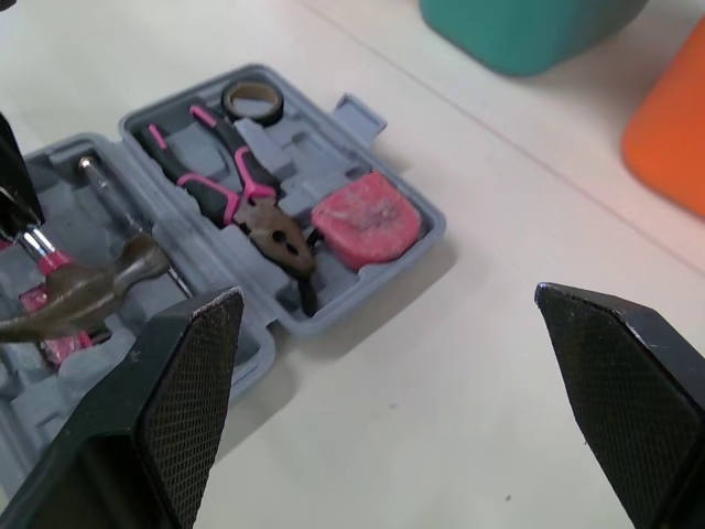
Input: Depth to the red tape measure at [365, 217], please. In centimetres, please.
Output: 25.2 centimetres
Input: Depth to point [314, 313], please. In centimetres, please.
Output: 22.4 centimetres
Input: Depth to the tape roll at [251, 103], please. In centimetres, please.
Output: 31.3 centimetres
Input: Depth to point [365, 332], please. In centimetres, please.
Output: 23.5 centimetres
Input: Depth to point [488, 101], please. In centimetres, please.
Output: 35.3 centimetres
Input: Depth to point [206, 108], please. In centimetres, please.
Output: 29.6 centimetres
